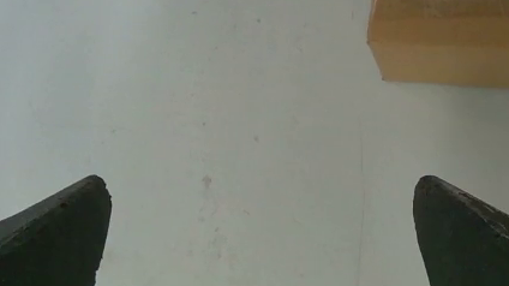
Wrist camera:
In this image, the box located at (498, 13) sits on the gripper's right.
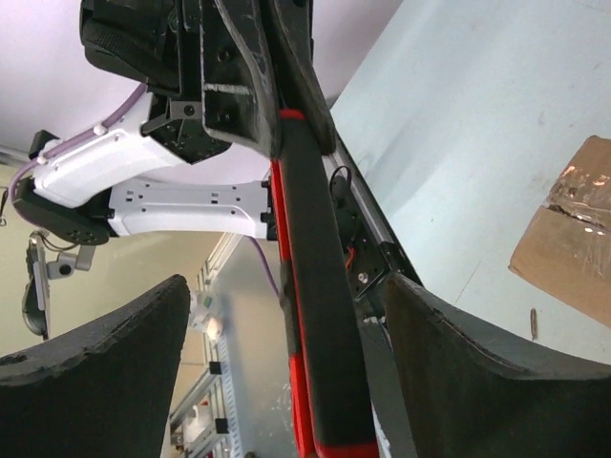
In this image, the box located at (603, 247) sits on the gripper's right.
